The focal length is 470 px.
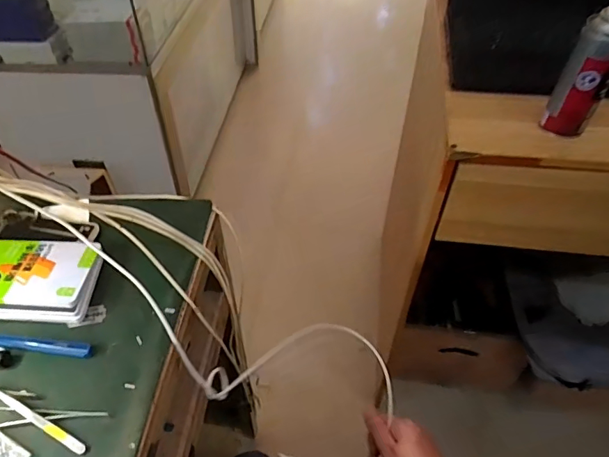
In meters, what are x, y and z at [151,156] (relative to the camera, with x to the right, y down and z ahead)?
(-0.448, -0.206, 1.311)

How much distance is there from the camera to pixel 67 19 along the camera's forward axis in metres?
1.084

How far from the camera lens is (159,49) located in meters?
1.136

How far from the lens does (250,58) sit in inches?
90.83

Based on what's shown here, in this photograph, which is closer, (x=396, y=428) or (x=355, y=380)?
(x=396, y=428)

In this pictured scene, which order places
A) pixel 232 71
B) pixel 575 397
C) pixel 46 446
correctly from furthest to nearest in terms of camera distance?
pixel 232 71 → pixel 575 397 → pixel 46 446

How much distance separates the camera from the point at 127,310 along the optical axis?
1.545 feet

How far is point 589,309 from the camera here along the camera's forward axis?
3.765 feet

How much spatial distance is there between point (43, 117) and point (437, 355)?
122.7cm

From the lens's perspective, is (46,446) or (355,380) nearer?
(46,446)

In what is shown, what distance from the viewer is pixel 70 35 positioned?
110.5cm

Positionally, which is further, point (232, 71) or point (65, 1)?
point (232, 71)

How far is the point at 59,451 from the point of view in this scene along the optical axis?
0.366 m

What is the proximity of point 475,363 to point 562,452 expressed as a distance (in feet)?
1.470

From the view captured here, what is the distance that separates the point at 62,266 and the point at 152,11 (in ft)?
2.762

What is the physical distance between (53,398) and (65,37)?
1.002 meters

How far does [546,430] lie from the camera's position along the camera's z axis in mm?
1319

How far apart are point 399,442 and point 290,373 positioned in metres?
0.703

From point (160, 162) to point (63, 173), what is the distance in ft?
1.039

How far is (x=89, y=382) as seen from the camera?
0.415 m

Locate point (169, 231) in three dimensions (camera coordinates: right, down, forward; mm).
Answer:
(-155, 4, 511)

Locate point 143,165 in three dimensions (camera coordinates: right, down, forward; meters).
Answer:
(-0.477, -0.181, 1.327)

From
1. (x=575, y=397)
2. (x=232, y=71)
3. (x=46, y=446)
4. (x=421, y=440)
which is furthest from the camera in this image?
(x=232, y=71)
